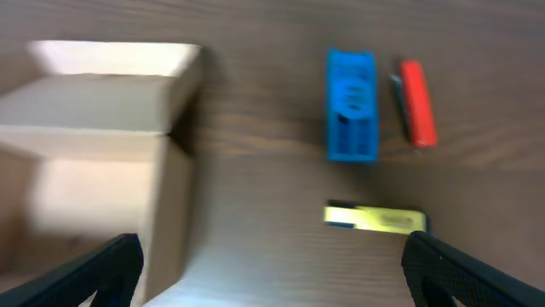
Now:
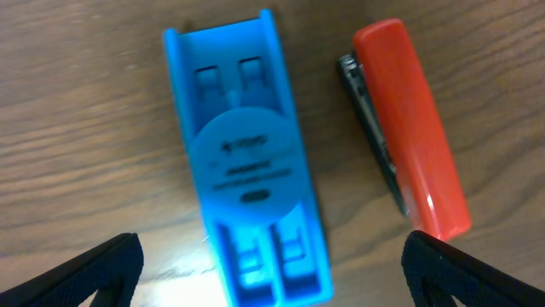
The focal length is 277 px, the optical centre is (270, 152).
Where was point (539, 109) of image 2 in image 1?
[476, 119]
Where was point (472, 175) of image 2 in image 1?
[443, 138]
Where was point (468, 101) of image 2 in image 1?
[445, 108]
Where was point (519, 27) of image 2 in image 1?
[470, 86]
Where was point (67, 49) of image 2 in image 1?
[287, 48]
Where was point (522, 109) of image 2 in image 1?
[468, 117]
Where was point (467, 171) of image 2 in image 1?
[441, 136]
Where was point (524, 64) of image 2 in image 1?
[471, 100]
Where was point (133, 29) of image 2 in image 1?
[314, 47]
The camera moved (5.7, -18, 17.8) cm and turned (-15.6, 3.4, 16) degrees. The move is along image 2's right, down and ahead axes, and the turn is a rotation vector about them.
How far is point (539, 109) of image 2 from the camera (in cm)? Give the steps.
Same point in image 1: (476, 119)
Lens distortion: small
Corrected for the turn = (476, 119) rotated by (15.6, -3.4, -16) degrees = (442, -17)
Parallax in y = -17 - 109 = -126 px
Pixels from centre = -17 - 152 = -169 px
Depth = (focal length × move down - pixels from centre × move ahead) / parallax = (277 × (-18) - (-169) × 17.8) / (-126) = (-4986 - (-3008.2)) / (-126) = -1977.8 / (-126) = 15.7 cm
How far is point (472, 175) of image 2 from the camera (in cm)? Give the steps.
Same point in image 1: (443, 138)
Lens distortion: small
Corrected for the turn = (443, 138) rotated by (15.6, -3.4, -16) degrees = (412, 14)
Parallax in y = 14 - 175 = -161 px
Pixels from centre = 14 - 152 = -138 px
Depth = (focal length × move down - pixels from centre × move ahead) / parallax = (277 × (-18) - (-138) × 17.8) / (-161) = (-4986 - (-2456.4)) / (-161) = -2529.6 / (-161) = 15.7 cm
